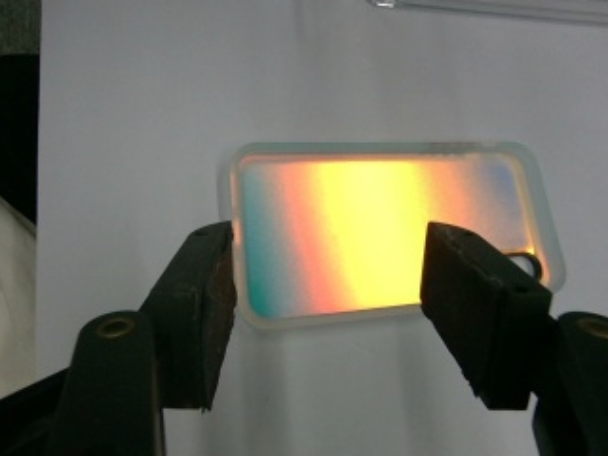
Pixel (133,384) and the iridescent phone case located at (377,228): distance? Tell me briefly. Answer: approx 5.5 inches
Where along the depth axis is pixel (496,56), counting from the camera? Tell me briefly. Answer: Estimated at 8.6 inches.
Distance of the iridescent phone case located at (377,228) from the lens? Tell me briefly. Answer: About 7.1 inches.
Pixel (597,253) is how far from the camera? Tell me briefly. Answer: 8.1 inches or so.
